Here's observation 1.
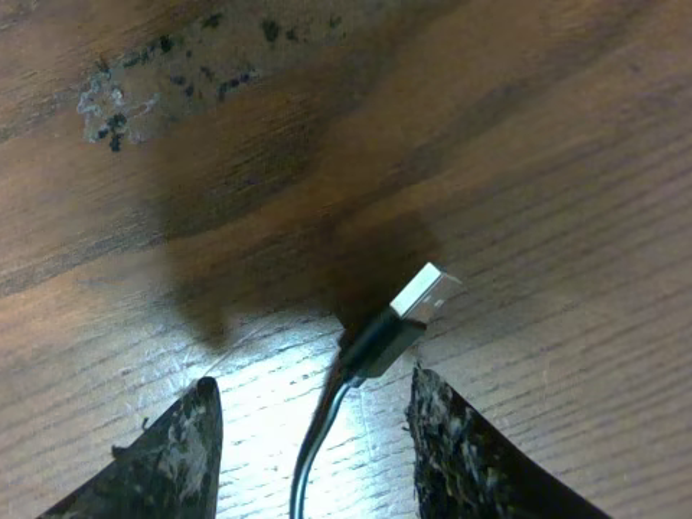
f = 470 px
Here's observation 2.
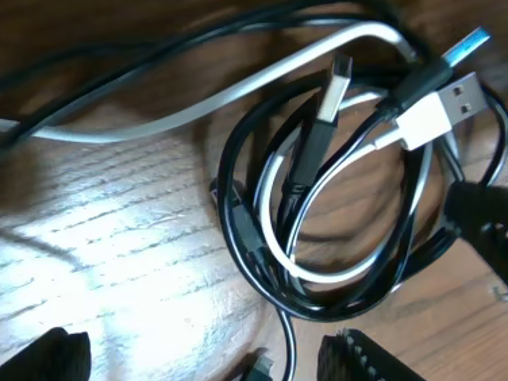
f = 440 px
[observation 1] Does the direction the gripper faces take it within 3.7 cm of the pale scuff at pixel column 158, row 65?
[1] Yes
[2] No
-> [2]
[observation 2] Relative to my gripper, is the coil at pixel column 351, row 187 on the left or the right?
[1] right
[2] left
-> [1]
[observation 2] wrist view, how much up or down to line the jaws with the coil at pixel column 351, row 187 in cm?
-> 0.5 cm up
